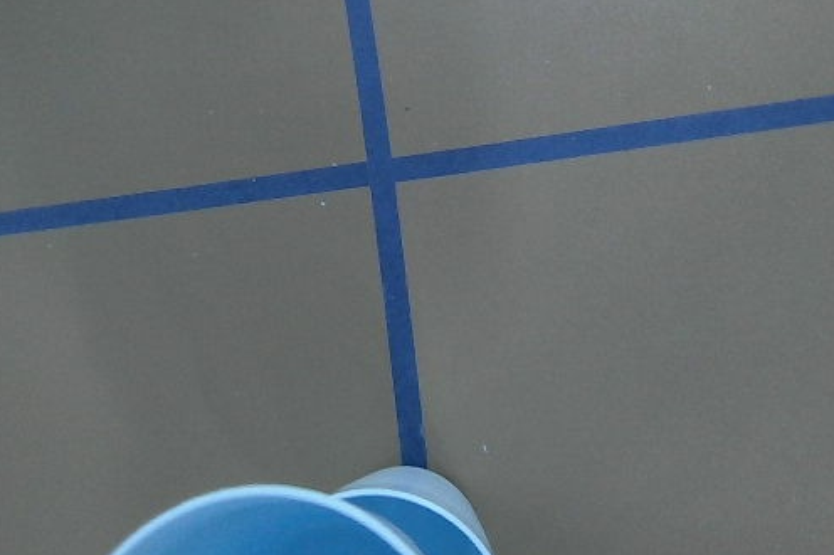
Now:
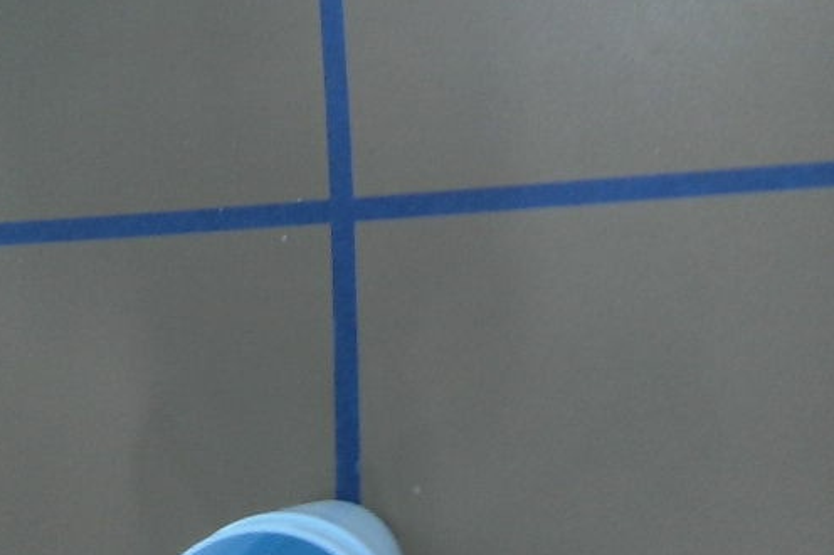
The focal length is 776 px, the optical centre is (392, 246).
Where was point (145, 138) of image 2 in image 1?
[168, 111]
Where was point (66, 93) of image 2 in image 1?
[80, 68]
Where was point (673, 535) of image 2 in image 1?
[745, 481]
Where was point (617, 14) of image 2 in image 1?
out of view
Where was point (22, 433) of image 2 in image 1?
[67, 423]
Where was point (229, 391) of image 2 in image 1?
[278, 366]
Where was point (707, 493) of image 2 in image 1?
[777, 437]
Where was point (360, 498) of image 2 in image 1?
[427, 462]
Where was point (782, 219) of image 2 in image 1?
out of view
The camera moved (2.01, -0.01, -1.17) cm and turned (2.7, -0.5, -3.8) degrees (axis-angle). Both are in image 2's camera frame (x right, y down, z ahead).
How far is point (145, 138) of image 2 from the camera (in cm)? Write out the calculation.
In image 1: (168, 111)
Lens distortion: small
Corrected for the turn = (168, 111) rotated by (-2.7, 0.5, 3.8) degrees = (185, 135)
Parallax in x = 185 - 145 = 40 px
Pixels from centre = 185 - 392 = -207 px
Depth = (focal length · move right - pixels from centre · move ahead) / parallax = (776 · 2.01 - (-207) · (-1.17)) / 40 = (1559.76 - 242.19) / 40 = 1317.57 / 40 = 32.9 cm
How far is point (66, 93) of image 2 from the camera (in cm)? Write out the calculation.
In image 1: (80, 68)
Lens distortion: small
Corrected for the turn = (80, 68) rotated by (-2.7, 0.5, 3.8) degrees = (102, 87)
Parallax in x = 102 - 66 = 36 px
Pixels from centre = 102 - 392 = -290 px
Depth = (focal length · move right - pixels from centre · move ahead) / parallax = (776 · 2.01 - (-290) · (-1.17)) / 36 = (1559.76 - 339.3) / 36 = 1220.46 / 36 = 33.9 cm
